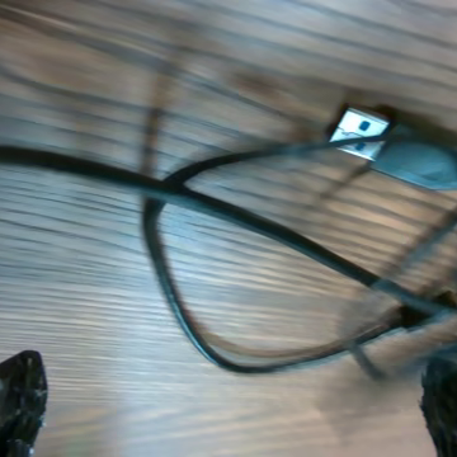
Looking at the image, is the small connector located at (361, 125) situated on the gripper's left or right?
right

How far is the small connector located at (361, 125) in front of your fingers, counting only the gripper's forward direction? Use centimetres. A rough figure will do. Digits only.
4

